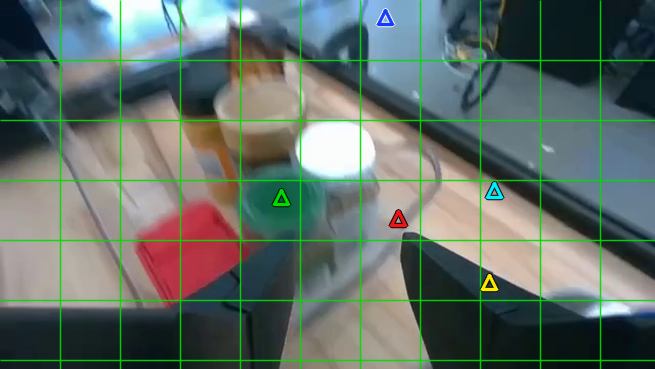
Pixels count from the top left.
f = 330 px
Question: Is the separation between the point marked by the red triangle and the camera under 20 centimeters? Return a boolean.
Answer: false

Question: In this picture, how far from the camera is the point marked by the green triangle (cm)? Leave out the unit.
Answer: 16.5

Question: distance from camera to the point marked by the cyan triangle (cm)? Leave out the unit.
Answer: 30.8

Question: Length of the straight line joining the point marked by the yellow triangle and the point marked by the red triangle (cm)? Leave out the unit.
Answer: 22.2

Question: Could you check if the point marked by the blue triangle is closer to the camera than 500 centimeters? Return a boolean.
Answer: true

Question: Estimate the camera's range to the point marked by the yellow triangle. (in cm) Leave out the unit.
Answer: 6.9

